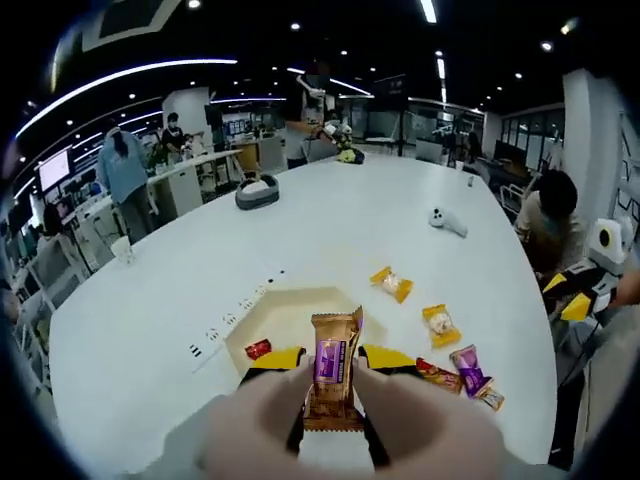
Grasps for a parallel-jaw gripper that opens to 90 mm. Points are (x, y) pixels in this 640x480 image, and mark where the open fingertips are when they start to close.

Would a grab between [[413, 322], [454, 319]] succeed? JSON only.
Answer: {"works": true}

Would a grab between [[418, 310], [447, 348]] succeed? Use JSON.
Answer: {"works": true}

